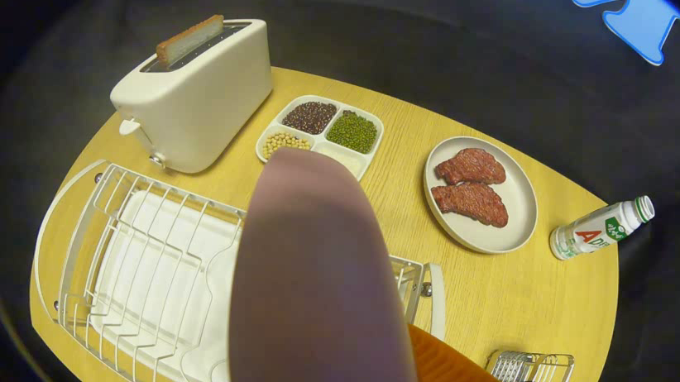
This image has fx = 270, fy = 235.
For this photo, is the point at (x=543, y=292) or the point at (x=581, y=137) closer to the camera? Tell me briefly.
The point at (x=543, y=292).
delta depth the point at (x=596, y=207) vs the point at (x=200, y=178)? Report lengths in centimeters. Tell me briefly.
It's 5.7 cm deeper.
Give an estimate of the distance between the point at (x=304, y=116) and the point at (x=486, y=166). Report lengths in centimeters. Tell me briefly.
Roughly 30.2 cm in a straight line.
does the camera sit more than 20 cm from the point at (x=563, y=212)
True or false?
true
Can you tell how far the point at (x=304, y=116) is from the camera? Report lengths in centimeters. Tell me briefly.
It's about 41.5 cm away.
